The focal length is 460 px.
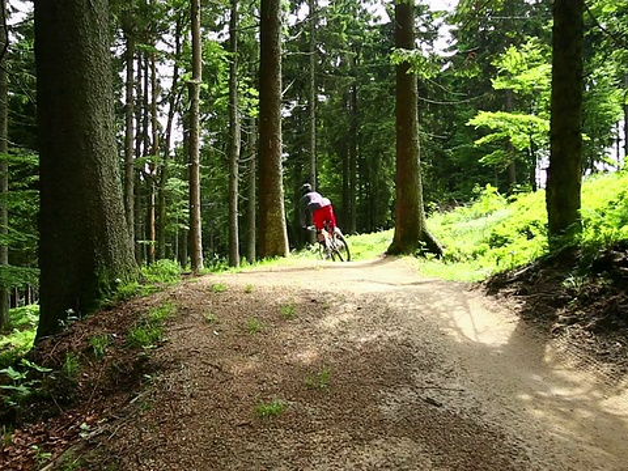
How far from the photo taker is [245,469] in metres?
2.78

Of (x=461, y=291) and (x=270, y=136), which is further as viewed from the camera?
(x=270, y=136)

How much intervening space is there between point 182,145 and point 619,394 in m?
29.7

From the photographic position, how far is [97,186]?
18.5ft

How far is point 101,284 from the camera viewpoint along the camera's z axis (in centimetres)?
557

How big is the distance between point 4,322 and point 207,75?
10.3m

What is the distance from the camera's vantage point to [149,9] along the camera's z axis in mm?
13839

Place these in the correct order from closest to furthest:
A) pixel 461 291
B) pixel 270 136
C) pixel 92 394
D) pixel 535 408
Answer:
pixel 535 408 < pixel 92 394 < pixel 461 291 < pixel 270 136

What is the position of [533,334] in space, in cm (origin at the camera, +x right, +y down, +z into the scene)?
(224, 101, 461)

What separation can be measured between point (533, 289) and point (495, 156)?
1575cm

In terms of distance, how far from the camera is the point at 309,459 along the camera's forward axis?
2792mm

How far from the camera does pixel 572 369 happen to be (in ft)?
13.0

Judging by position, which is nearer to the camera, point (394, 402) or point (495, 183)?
point (394, 402)

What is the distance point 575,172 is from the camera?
5.28 meters

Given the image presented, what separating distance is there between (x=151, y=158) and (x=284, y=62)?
430 inches

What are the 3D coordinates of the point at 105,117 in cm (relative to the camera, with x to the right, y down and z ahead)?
(-265, -151, 585)

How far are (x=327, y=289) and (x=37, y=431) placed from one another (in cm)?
341

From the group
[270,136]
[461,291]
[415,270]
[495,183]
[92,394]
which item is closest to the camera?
[92,394]

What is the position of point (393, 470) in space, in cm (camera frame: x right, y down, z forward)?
(46, 136, 264)

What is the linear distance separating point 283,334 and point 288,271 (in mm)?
3471

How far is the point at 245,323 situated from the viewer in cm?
482

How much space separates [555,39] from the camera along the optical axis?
536 cm

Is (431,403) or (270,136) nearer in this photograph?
(431,403)
